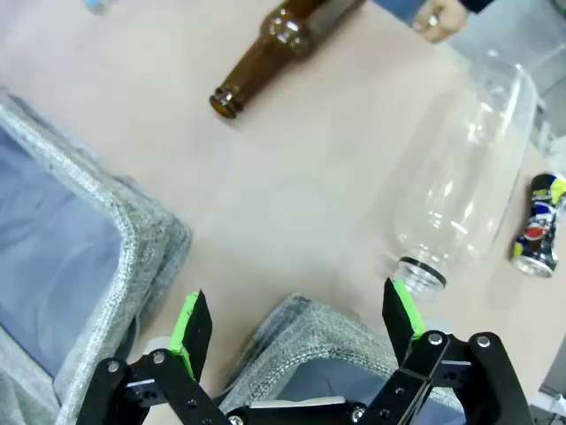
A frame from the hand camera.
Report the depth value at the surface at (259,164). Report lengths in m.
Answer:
About 0.254 meters
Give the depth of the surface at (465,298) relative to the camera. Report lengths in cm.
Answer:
About 26.8 centimeters
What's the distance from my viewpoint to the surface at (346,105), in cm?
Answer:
About 26.8 centimeters
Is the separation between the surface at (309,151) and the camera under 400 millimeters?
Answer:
Yes
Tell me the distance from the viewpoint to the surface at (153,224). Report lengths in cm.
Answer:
About 16.8 centimeters
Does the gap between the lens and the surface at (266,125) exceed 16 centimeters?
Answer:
Yes
